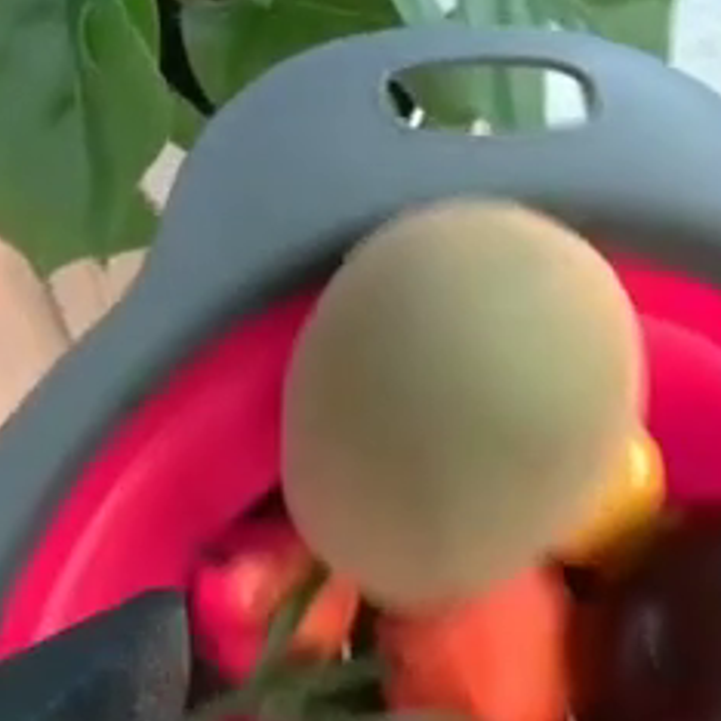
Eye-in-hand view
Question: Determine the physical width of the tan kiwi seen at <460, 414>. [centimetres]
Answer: Just about 4.7cm.

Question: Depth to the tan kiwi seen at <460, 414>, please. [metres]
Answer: Depth: 0.129m.

